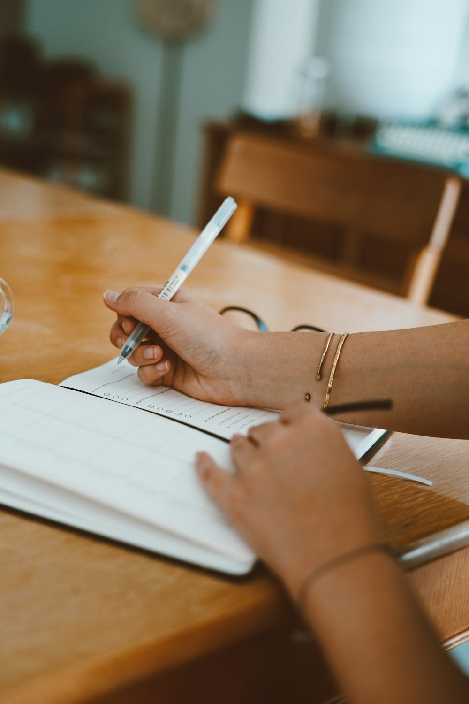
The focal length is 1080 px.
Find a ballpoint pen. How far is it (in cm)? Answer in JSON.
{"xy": [184, 270], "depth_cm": 74.1}
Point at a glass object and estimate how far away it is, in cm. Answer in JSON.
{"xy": [311, 96], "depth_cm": 256.3}
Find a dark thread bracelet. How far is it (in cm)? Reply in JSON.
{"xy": [337, 564], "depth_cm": 52.6}
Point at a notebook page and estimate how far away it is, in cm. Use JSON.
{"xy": [192, 408], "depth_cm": 67.7}
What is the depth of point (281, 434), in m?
0.573
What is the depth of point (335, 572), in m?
0.524
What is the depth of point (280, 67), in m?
3.035
